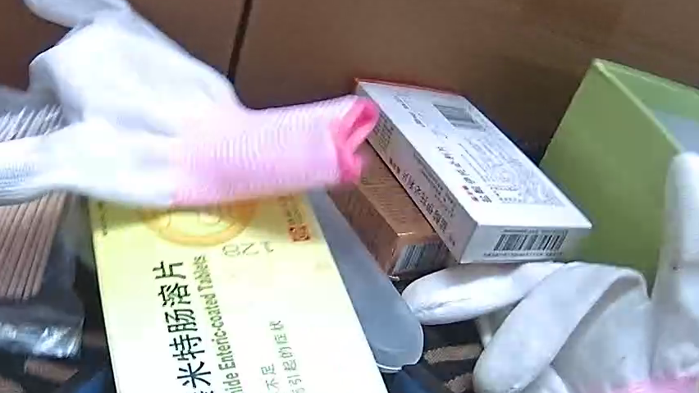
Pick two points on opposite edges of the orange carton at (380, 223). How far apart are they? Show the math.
Actual span: about 2.5 cm
Endpoints: (360, 238), (411, 202)
Apparent span = sqrt((411 - 360)^2 + (238 - 202)^2) = 62 px
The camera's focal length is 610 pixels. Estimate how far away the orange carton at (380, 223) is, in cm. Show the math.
Depth = focal length * actual span / apparent span = 610 * 2.5 / 62 = 24.6 cm
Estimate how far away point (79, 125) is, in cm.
16.4
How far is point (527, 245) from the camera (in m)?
0.216
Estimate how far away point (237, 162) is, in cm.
16.9
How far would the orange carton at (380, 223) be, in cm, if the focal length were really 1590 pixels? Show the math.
Depth = focal length * actual span / apparent span = 1590 * 2.5 / 62 = 64.1 cm
